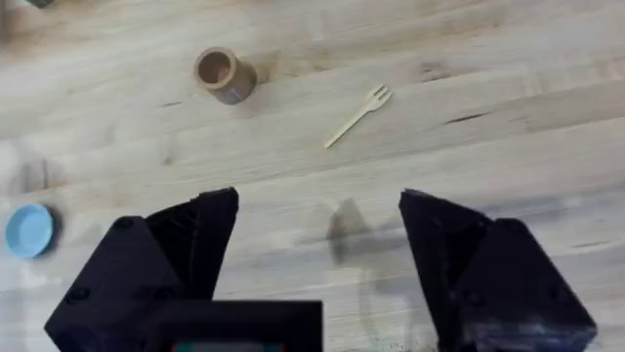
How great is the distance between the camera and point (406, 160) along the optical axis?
44.9 cm

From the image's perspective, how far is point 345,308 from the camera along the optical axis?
434 millimetres

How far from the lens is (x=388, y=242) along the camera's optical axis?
1.433 ft

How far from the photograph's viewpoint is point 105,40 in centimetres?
55.9

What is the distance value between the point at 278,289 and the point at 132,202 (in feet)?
0.801

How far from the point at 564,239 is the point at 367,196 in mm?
226

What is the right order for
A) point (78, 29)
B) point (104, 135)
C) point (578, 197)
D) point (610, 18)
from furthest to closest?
point (78, 29)
point (104, 135)
point (610, 18)
point (578, 197)

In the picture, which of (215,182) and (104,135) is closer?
(215,182)

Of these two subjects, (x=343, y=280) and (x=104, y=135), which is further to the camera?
(x=104, y=135)

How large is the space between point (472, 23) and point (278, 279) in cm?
41.3

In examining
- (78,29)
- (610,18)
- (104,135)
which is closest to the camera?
(610,18)

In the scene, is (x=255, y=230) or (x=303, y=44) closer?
(x=255, y=230)

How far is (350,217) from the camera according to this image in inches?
17.70

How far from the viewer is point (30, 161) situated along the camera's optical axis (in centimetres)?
54.7

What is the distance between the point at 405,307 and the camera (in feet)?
1.383

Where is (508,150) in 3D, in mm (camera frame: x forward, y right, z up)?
(430, 231, 25)

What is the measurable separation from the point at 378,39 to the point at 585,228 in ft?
1.104

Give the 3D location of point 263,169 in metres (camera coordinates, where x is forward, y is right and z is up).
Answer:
(0.480, -0.072, 0.002)

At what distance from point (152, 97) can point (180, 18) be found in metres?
0.129

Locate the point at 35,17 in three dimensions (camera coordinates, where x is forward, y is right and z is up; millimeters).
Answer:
(591, -465, 255)

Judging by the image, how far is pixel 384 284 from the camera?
16.93 inches

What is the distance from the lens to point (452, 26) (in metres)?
0.468

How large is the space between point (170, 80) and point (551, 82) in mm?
511
